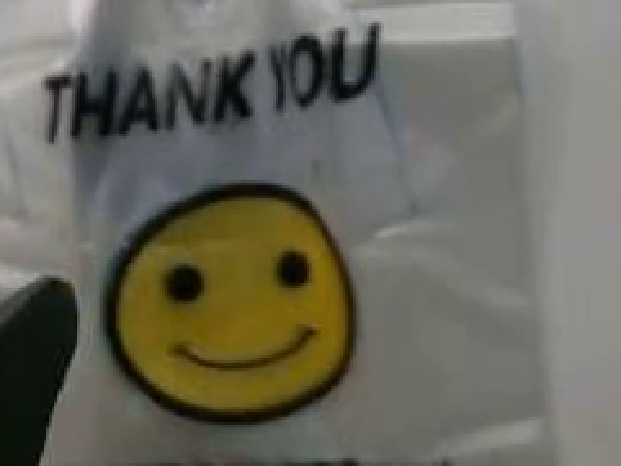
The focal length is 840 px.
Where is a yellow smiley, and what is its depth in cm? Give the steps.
Location: (230, 297)
Edges: (106, 303), (351, 303)
Size in the image = 351 - 106 = 245 px
Actual size ~ 12.5 cm
Distance from the camera = focal length * actual size / size in the image = 840 * 12.5 / 245 = 42.9 cm
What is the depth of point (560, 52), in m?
0.373
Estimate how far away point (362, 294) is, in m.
0.395
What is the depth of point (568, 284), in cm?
38.6
